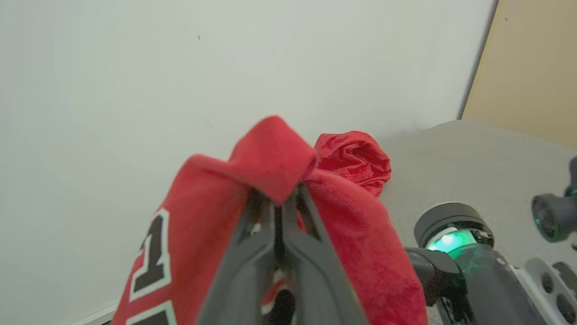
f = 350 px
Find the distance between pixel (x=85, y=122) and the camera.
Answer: The depth is 52.5 centimeters.
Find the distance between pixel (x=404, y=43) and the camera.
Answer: The depth is 107.3 centimeters.
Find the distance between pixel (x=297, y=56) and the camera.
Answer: The depth is 79.3 centimeters.
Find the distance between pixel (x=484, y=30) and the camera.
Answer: The depth is 143.9 centimeters.
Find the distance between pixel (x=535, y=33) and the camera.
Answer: The depth is 118.5 centimeters.
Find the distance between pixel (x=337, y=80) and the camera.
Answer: The depth is 92.0 centimeters.
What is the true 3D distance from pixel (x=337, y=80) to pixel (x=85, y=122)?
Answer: Around 61.4 centimeters, point to point.
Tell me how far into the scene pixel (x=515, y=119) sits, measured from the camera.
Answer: Looks like 128.6 centimeters.
